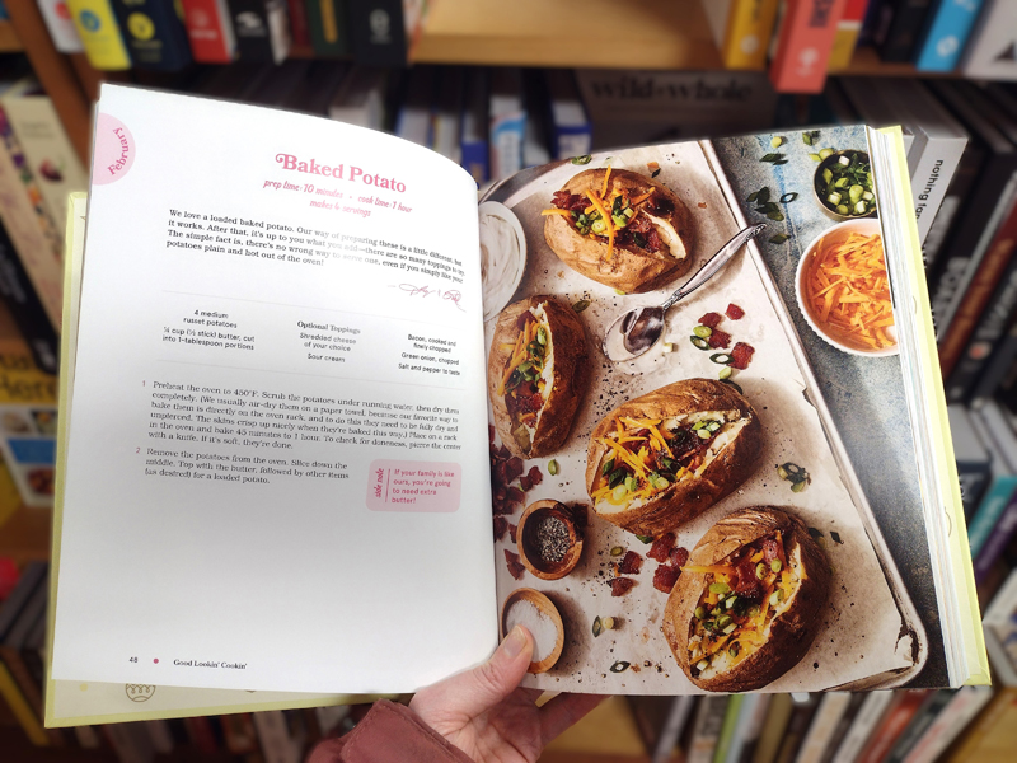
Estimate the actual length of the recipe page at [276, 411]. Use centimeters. A ruler laid along the recipe page at [276, 411] would read about 24.9 centimeters.
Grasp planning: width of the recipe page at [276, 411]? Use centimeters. The true width of the recipe page at [276, 411] is 17.7 centimeters.
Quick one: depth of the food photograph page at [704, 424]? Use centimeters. From the lens, the food photograph page at [704, 424] is about 30.5 centimeters away.
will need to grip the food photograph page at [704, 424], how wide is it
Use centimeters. Width-wise, the food photograph page at [704, 424] comes in at 18.3 centimeters.
